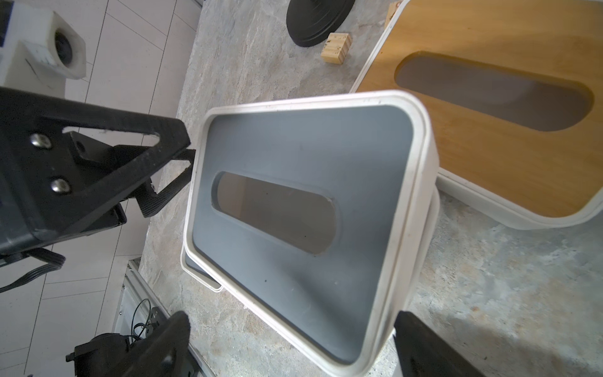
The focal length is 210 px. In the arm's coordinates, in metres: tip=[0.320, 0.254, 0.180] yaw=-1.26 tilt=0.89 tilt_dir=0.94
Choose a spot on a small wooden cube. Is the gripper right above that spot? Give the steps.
Small wooden cube: at (338, 43)
Spot straight below the gripper: (304, 315)
Error right in the picture ≈ -0.029 m (as if seen from straight overhead; perspective puts the point's pixel right of the landing spot)
Error up in the picture ≈ 0.280 m
Picture right, in the arm's axes = (cos(yaw), sin(yaw)) = (cos(-1.26), sin(-1.26)) = (0.306, -0.952)
Picture up, in the arm's axes = (-sin(yaw), cos(yaw)) = (0.952, 0.306)
Move = error right × picture right + error up × picture up = -0.029 × (0.306, -0.952) + 0.280 × (0.952, 0.306) = (0.258, 0.113) m
Goal = tip + move = (0.320, 0.254) + (0.258, 0.113) = (0.578, 0.367) m
Length of the move = √(0.258² + 0.113²) = 0.282 m
Lined up (within 0.02 m)? 0.282 ≥ 0.02, so no
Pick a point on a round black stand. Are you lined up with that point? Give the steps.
Round black stand: at (315, 17)
Spot straight below the gripper: (304, 315)
Error right in the picture ≈ -0.061 m (as if seen from straight overhead; perspective puts the point's pixel right of the landing spot)
Error up in the picture ≈ 0.341 m
Picture right, in the arm's axes = (cos(yaw), sin(yaw)) = (cos(-1.26), sin(-1.26)) = (0.306, -0.952)
Picture up, in the arm's axes = (-sin(yaw), cos(yaw)) = (0.952, 0.306)
Move = error right × picture right + error up × picture up = -0.061 × (0.306, -0.952) + 0.341 × (0.952, 0.306) = (0.306, 0.162) m
Goal = tip + move = (0.320, 0.254) + (0.306, 0.162) = (0.626, 0.416) m
Length of the move = √(0.306² + 0.162²) = 0.346 m
Lined up (within 0.02 m)? 0.346 ≥ 0.02, so no
